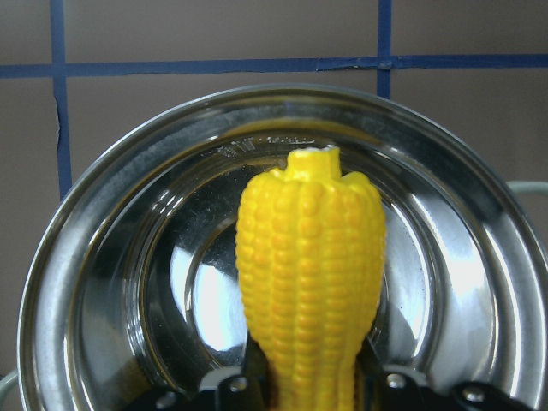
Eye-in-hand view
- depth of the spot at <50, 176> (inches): 12
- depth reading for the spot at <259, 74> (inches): 12
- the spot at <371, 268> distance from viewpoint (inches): 5
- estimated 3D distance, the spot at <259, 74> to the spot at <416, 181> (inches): 6
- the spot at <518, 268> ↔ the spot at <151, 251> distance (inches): 8
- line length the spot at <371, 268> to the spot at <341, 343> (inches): 1
